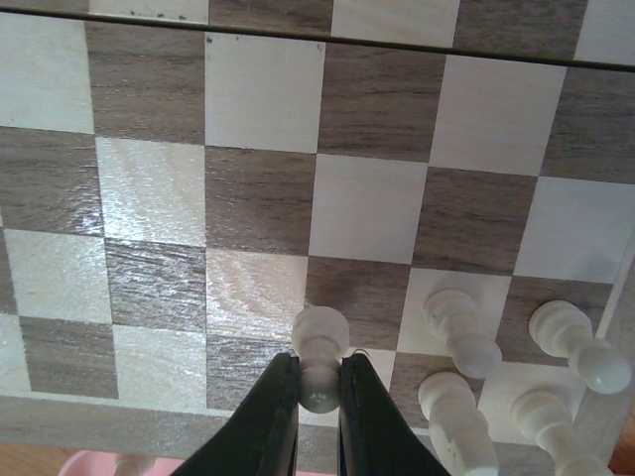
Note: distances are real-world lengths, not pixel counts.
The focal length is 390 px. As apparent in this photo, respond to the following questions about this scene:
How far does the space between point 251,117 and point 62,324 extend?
9.2cm

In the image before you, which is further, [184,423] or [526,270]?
[184,423]

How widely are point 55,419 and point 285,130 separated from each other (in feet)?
0.430

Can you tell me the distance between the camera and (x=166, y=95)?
102 mm

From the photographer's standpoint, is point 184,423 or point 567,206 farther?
point 184,423

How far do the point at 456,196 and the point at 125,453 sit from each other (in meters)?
0.147

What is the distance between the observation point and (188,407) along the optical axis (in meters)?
0.134

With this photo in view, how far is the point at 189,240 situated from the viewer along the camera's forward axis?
4.51 inches

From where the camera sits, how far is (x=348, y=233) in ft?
0.369

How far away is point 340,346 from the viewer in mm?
101

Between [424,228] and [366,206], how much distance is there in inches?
0.70

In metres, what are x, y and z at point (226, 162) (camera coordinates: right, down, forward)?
(-0.025, -0.021, 0.107)

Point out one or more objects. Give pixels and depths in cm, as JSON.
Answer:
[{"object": "board", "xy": [258, 198], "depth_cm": 11.0}]

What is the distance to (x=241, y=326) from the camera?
0.404ft

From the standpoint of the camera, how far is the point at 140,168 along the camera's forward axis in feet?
0.356

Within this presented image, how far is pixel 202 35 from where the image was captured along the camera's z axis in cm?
9.8

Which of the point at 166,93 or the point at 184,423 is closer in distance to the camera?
the point at 166,93

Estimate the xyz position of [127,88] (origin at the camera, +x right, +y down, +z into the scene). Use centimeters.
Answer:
(-5.1, -3.9, 10.2)
